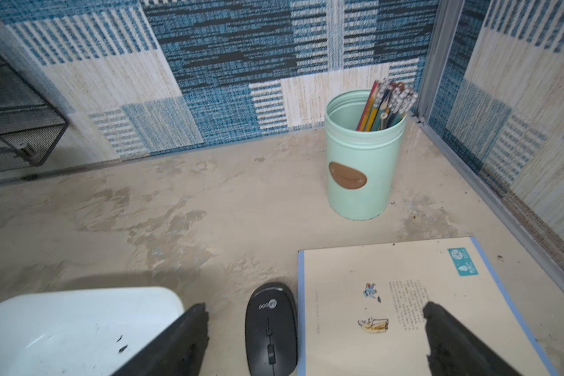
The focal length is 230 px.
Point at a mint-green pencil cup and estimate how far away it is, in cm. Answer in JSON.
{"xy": [360, 153], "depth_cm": 27.9}
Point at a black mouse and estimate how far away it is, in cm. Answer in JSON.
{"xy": [271, 316], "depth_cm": 25.8}
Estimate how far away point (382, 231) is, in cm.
35.7
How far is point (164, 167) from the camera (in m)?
0.50
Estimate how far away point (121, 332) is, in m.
0.29
